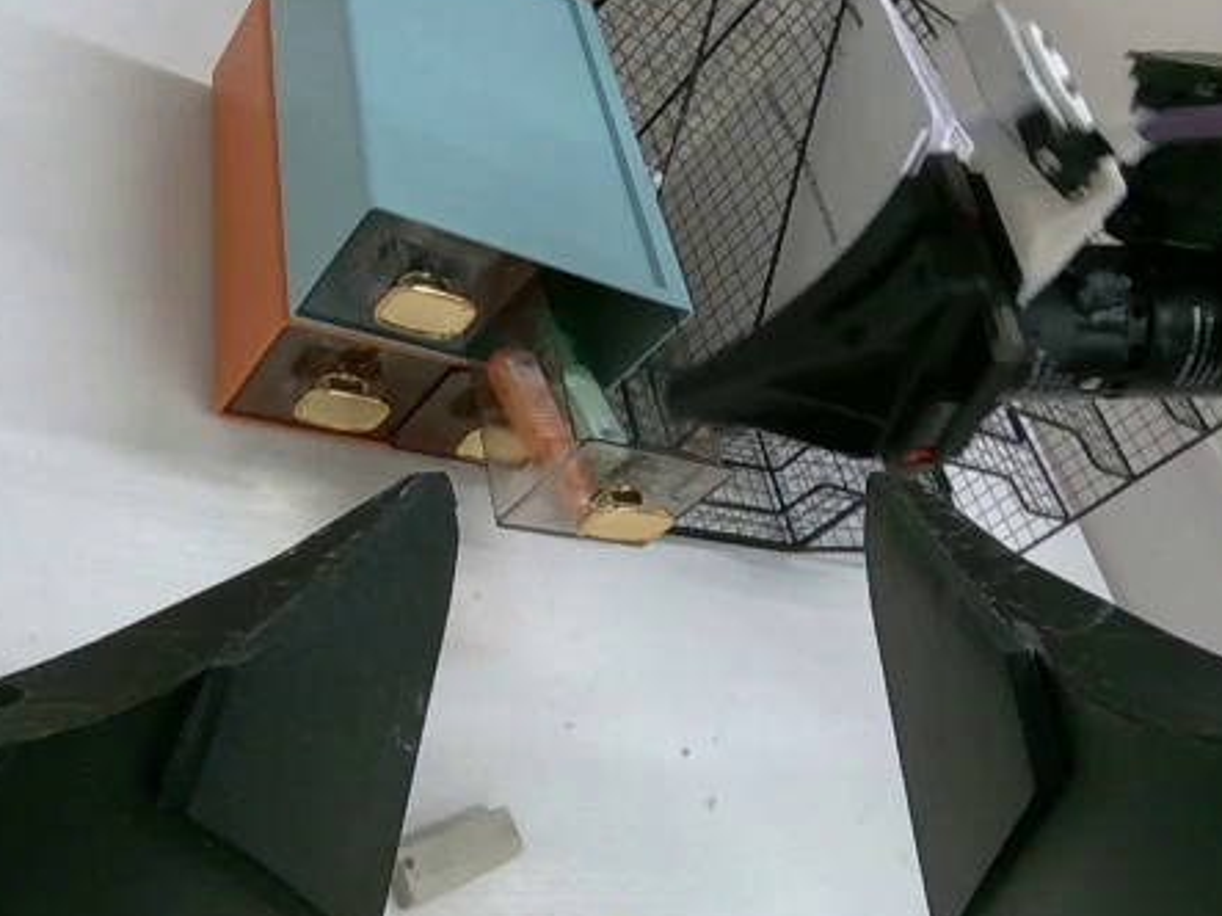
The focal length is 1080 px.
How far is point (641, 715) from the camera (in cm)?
53.3
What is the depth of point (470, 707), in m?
0.471
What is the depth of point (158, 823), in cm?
6.8
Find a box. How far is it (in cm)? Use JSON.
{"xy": [462, 161], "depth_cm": 44.8}
